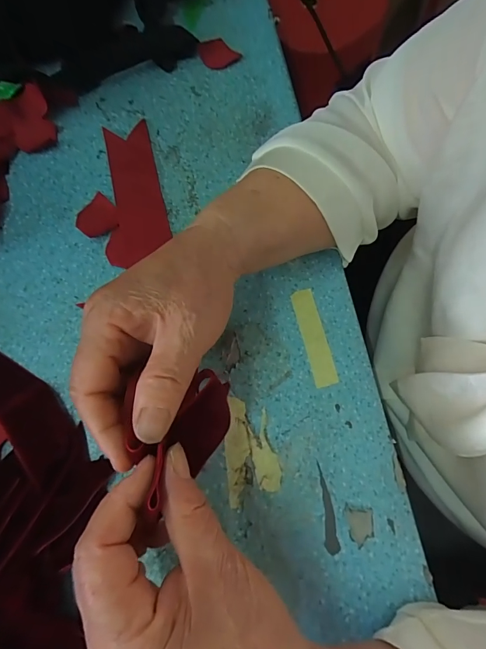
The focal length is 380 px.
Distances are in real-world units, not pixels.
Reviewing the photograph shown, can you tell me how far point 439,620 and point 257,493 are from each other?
120 millimetres

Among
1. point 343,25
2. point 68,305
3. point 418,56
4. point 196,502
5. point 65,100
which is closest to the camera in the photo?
point 196,502

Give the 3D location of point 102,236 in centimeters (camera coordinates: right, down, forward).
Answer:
(-11.5, -7.2, 30.9)

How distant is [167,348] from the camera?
181 millimetres

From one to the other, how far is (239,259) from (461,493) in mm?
227

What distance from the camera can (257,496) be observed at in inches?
10.14

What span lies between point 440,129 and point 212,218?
14.3cm

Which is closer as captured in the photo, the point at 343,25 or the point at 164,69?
the point at 164,69

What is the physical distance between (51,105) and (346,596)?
443 mm

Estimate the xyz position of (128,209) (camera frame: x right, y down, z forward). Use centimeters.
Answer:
(-9.6, -9.6, 31.5)

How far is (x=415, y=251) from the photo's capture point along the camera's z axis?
1.010 ft

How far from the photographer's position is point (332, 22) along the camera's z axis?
2.925ft

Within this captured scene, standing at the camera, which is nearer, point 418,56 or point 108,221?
point 418,56

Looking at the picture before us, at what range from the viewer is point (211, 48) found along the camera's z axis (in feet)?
1.200

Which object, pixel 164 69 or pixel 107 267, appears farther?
pixel 164 69

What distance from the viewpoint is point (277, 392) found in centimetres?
28.0

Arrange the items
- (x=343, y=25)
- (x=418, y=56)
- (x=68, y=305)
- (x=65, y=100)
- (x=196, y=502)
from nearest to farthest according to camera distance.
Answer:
1. (x=196, y=502)
2. (x=418, y=56)
3. (x=68, y=305)
4. (x=65, y=100)
5. (x=343, y=25)

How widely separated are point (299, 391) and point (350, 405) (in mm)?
38

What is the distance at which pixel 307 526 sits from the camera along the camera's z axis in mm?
254

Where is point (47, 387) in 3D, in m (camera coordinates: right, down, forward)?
(-0.141, 0.045, 0.272)

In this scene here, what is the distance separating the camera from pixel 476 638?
0.675 feet

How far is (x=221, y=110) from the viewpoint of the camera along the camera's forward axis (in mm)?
352

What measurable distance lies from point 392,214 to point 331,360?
13.1 cm
